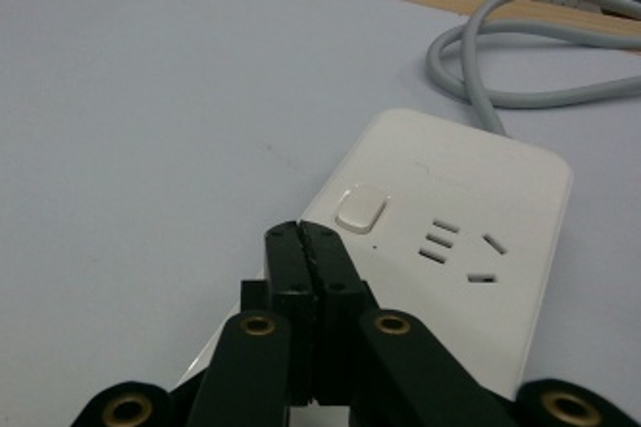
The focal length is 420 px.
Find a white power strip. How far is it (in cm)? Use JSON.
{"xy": [441, 199], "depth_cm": 13.5}
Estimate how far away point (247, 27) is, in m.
0.28
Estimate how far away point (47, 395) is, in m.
0.13
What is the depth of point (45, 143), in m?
0.21
